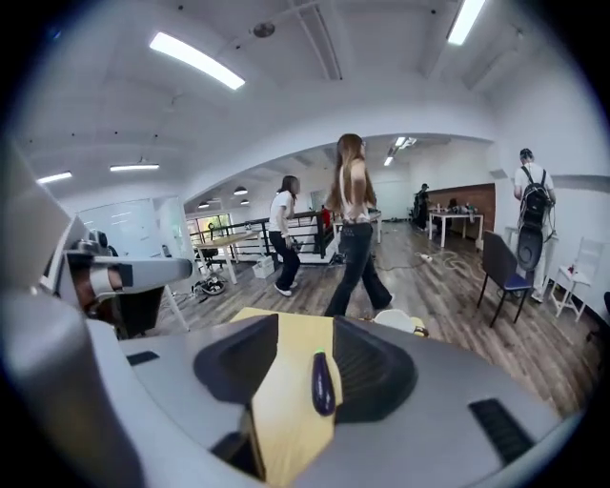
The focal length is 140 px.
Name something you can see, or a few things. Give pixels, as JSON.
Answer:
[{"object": "eggplant", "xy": [322, 382]}]

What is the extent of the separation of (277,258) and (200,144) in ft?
13.24

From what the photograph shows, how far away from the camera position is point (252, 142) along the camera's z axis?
2.62 meters

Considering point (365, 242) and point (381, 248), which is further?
point (381, 248)

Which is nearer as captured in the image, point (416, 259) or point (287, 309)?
point (287, 309)

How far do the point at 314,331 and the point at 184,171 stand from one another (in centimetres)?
589.8

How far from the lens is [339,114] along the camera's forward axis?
195.3cm

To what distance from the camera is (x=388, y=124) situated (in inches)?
68.48

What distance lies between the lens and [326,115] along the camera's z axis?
6.661 ft

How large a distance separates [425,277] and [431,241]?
2.20m

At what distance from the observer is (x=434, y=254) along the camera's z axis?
7.916 ft

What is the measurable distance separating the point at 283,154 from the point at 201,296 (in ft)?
9.86

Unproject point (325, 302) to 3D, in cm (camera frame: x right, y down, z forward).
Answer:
(21.6, 67.6, 163.5)

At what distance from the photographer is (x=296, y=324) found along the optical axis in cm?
41.6

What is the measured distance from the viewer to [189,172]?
3521 mm

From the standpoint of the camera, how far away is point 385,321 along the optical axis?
31.0cm

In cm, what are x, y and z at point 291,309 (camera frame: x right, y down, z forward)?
(-19.0, 74.5, 159.9)

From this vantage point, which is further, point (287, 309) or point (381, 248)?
point (381, 248)
